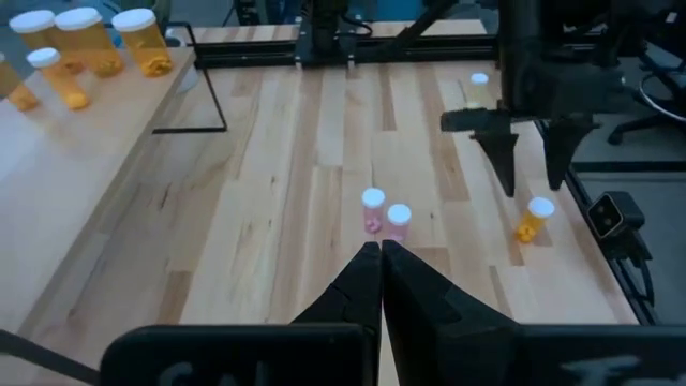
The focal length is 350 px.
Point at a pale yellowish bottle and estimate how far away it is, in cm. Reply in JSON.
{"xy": [79, 21], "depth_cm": 38.6}
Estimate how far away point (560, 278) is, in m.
0.40
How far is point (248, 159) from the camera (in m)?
0.55
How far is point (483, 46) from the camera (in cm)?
72.2
